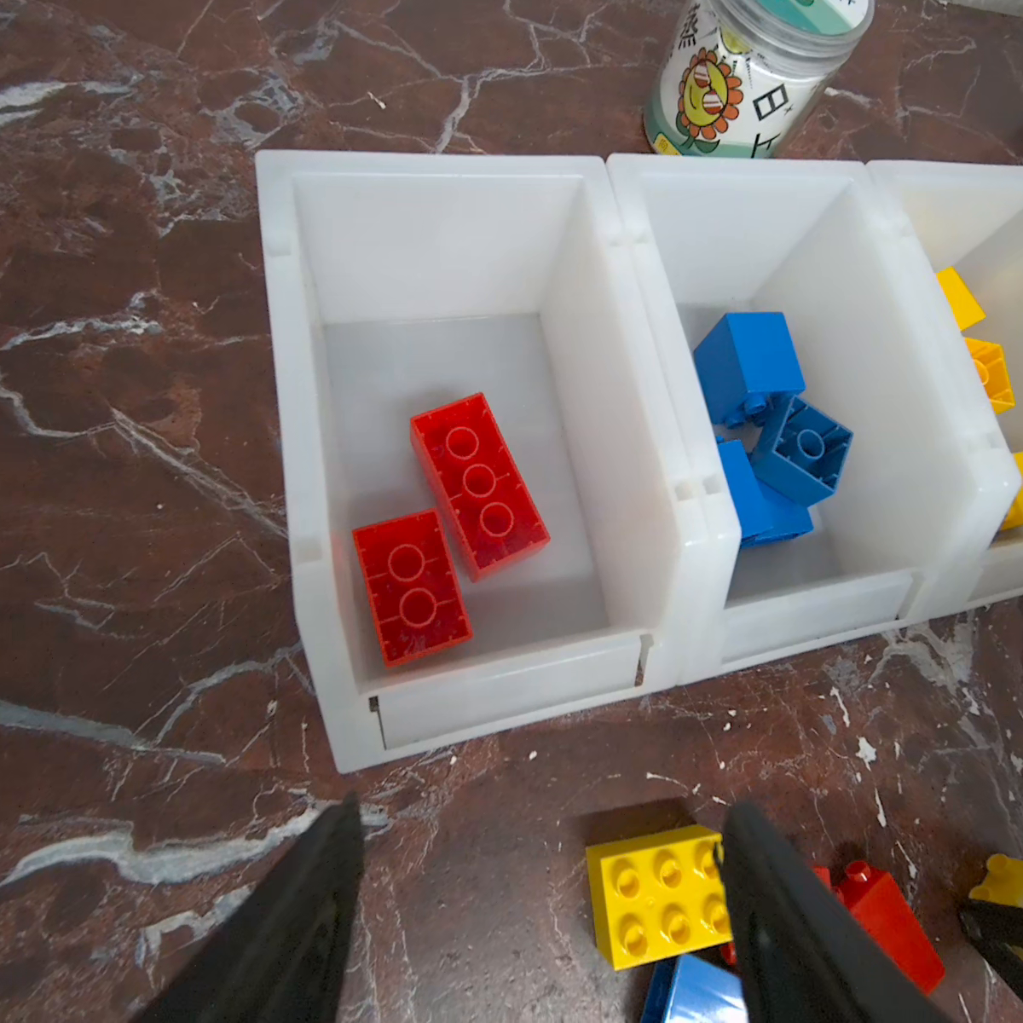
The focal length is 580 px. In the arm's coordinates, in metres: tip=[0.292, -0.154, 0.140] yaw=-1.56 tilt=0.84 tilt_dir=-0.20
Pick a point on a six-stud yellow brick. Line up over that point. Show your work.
Six-stud yellow brick: pixel (656, 892)
Where the gripper would land: (454, 781)
Error right in the image ≈ 0.071 m
Error up in the image ≈ -0.035 m
Image right, in the arm's axes = (cos(yaw), sin(yaw)) = (cos(-1.56), sin(-1.56)) = (0.011, -1.000)
Image up, in the arm's axes = (-sin(yaw), cos(yaw)) = (1.000, 0.011)
Move = error right · image right + error up · image up = 0.071 · (0.011, -1.000) + (-0.035) · (1.000, 0.011) = (-0.034, -0.071) m
Goal = tip + move = (0.292, -0.154) + (-0.034, -0.071) = (0.258, -0.225) m
Length of the move = √((-0.034)² + (-0.071)²) = 0.079 m
Lined up before moving (within 0.02 m)? 0.079 ≥ 0.02, so no
